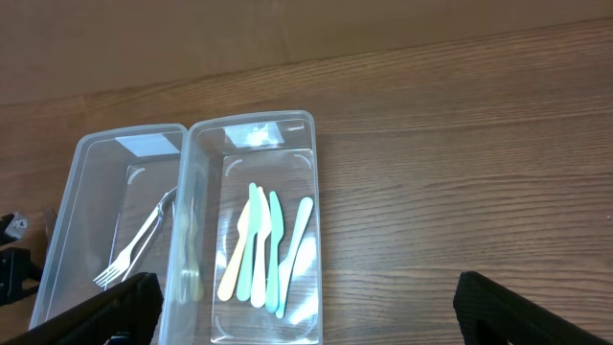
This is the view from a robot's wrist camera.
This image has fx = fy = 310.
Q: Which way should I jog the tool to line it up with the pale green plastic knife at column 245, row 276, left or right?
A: Looks like left.
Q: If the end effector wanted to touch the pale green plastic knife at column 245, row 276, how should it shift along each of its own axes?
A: It's 3.4 inches left, 10.1 inches down and 10.9 inches forward in the gripper's frame.
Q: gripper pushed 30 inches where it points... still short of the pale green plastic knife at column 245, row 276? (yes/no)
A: No
